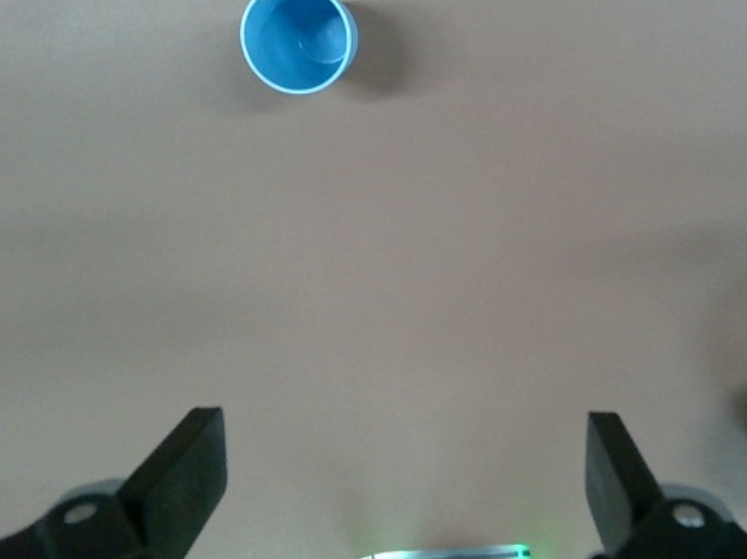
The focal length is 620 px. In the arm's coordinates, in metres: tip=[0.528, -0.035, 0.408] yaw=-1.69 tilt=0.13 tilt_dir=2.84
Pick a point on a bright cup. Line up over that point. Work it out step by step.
Bright cup: pixel (298, 32)
Going straight down, the gripper lands at: (445, 160)
Error right in the image ≈ -0.127 m
Error up in the image ≈ 0.116 m
Image right, in the arm's axes = (cos(yaw), sin(yaw)) = (cos(-1.69), sin(-1.69)) = (-0.119, -0.993)
Image up, in the arm's axes = (-sin(yaw), cos(yaw)) = (0.993, -0.119)
Move = error right · image right + error up · image up = -0.127 · (-0.119, -0.993) + 0.116 · (0.993, -0.119) = (0.130, 0.112) m
Target = tip + move = (0.528, -0.035) + (0.130, 0.112) = (0.658, 0.077) m
Length of the move = √(0.130² + 0.112²) = 0.172 m
Lined up before the move (within 0.02 m)? 0.172 ≥ 0.02, so no
